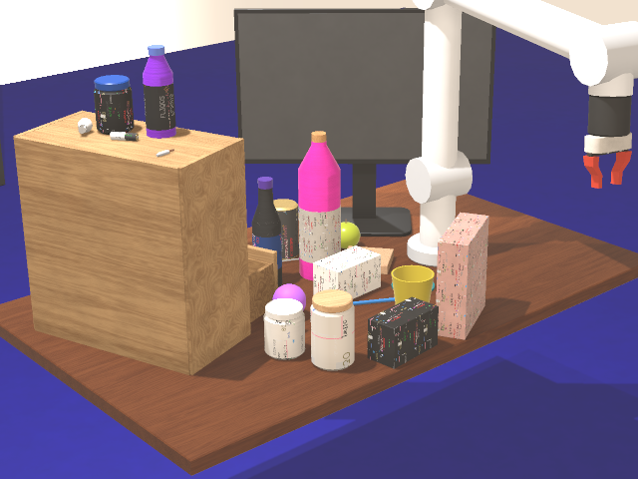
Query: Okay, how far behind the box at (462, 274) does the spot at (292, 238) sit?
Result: About 40 cm.
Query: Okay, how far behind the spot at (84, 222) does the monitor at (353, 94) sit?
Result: About 56 cm.
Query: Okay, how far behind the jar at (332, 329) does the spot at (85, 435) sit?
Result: About 117 cm.
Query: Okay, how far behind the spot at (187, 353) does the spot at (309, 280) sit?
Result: About 40 cm.
